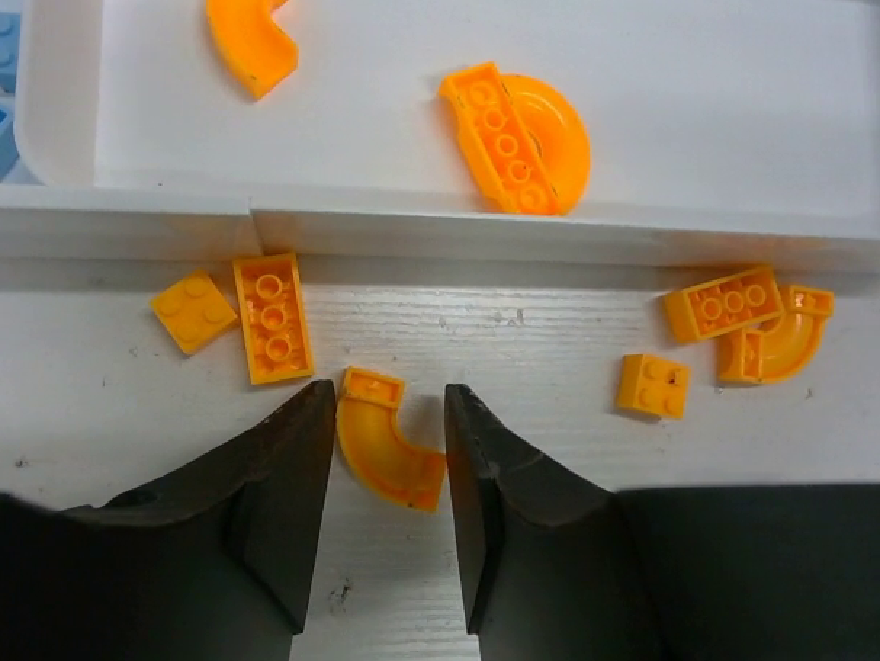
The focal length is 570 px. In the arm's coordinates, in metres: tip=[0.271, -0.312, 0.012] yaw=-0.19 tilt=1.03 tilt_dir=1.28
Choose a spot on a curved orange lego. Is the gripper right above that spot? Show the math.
Curved orange lego: at (388, 445)
Where the gripper would land: (395, 395)
Error right in the image: about -0.001 m
Error up in the image: about -0.014 m
Image right, in the arm's axes = (cos(yaw), sin(yaw)) = (cos(-0.19), sin(-0.19)) = (0.982, -0.189)
Image up, in the arm's axes = (-sin(yaw), cos(yaw)) = (0.189, 0.982)
Move = error right * image right + error up * image up = -0.001 * (0.982, -0.189) + (-0.014) * (0.189, 0.982) = (-0.004, -0.014) m
Goal = tip + move = (0.271, -0.312) + (-0.004, -0.014) = (0.267, -0.326) m
Length of the move = sqrt((-0.004)^2 + (-0.014)^2) = 0.015 m
Lined up (within 0.02 m)? 0.015 < 0.02, so yes
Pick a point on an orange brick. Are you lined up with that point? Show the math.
Orange brick: at (275, 315)
Where the gripper would land: (395, 395)
Error right in the image: about -0.031 m
Error up in the image: about 0.020 m
Image right, in the arm's axes = (cos(yaw), sin(yaw)) = (cos(-0.19), sin(-0.19)) = (0.982, -0.189)
Image up, in the arm's axes = (-sin(yaw), cos(yaw)) = (0.189, 0.982)
Move = error right * image right + error up * image up = -0.031 * (0.982, -0.189) + 0.020 * (0.189, 0.982) = (-0.027, 0.025) m
Goal = tip + move = (0.271, -0.312) + (-0.027, 0.025) = (0.244, -0.287) m
Length of the move = sqrt((-0.027)^2 + 0.025^2) = 0.037 m
Lined up (within 0.02 m)? 0.037 >= 0.02, so no
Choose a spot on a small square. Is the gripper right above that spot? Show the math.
Small square: at (193, 310)
Where the gripper would land: (395, 395)
Error right in the image: about -0.052 m
Error up in the image: about 0.022 m
Image right, in the arm's axes = (cos(yaw), sin(yaw)) = (cos(-0.19), sin(-0.19)) = (0.982, -0.189)
Image up, in the arm's axes = (-sin(yaw), cos(yaw)) = (0.189, 0.982)
Move = error right * image right + error up * image up = -0.052 * (0.982, -0.189) + 0.022 * (0.189, 0.982) = (-0.047, 0.031) m
Goal = tip + move = (0.271, -0.312) + (-0.047, 0.031) = (0.224, -0.281) m
Length of the move = sqrt((-0.047)^2 + 0.031^2) = 0.056 m
Lined up (within 0.02 m)? 0.056 >= 0.02, so no
